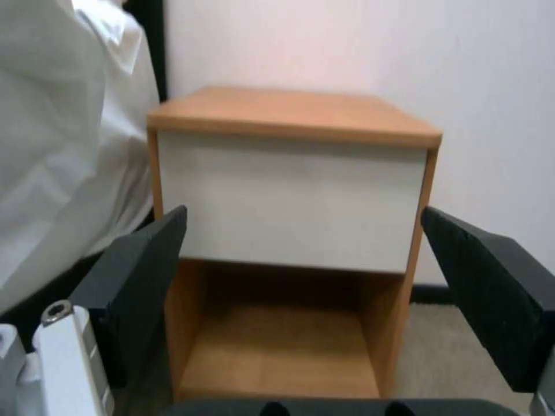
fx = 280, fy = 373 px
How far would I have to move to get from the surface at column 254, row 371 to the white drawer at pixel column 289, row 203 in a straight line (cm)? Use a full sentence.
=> The estimated distance from the white drawer at pixel column 289, row 203 to the surface at column 254, row 371 is 30.4 cm.
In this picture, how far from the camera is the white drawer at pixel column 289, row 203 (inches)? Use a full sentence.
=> Measured from the camera, the white drawer at pixel column 289, row 203 is 15.7 in away.
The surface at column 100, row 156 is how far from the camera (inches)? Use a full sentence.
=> The camera is separated from the surface at column 100, row 156 by 15.0 in.
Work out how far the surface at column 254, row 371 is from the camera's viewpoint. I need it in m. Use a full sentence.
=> The surface at column 254, row 371 appears at a camera distance of 0.560 m.
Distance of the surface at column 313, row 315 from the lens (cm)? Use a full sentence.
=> In camera coordinates, the surface at column 313, row 315 has a depth of 67.4 cm.
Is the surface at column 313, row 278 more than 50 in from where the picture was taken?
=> No.
